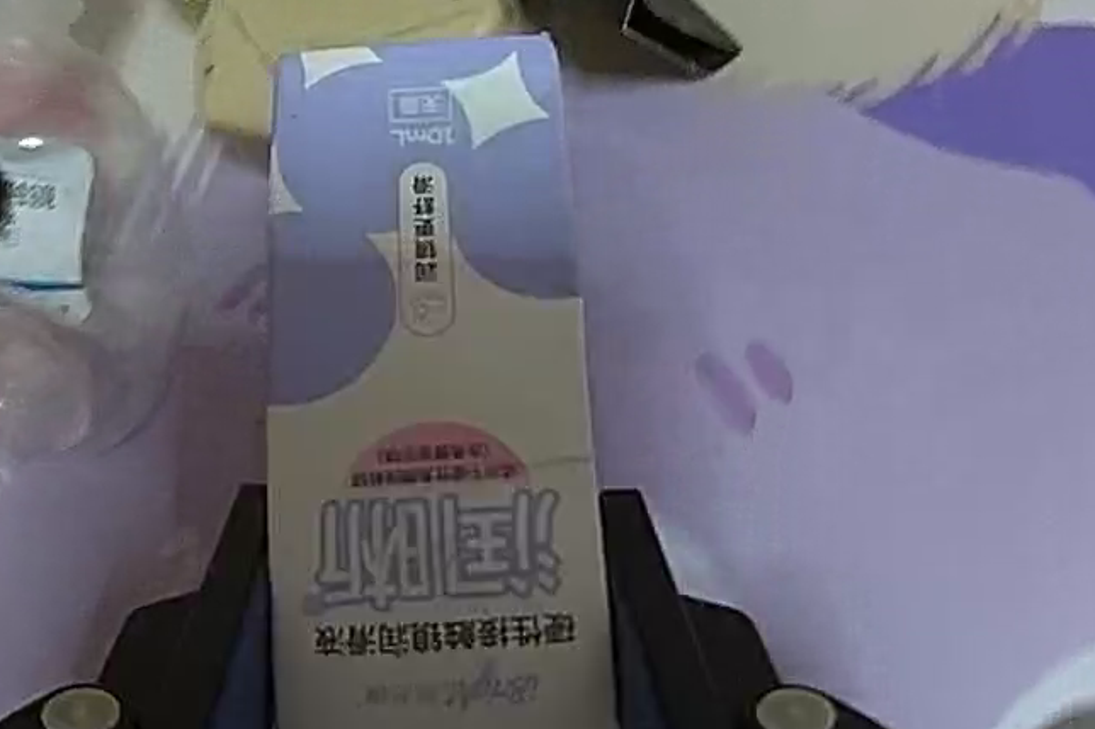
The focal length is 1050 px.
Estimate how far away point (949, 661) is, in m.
0.13
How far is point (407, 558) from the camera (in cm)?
10.0
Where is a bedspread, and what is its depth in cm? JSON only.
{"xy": [1068, 359], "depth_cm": 14.2}
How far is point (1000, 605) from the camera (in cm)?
13.2
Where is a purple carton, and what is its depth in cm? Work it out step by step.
Pixel: (431, 359)
Endpoints: (270, 527), (597, 509)
Apparent size = sqrt((597 - 270)^2 + (527 - 509)^2) = 327 px
True size ≈ 3.3 cm
Depth = focal length * true size / apparent size = 1050 * 3.3 / 327 = 10.6 cm
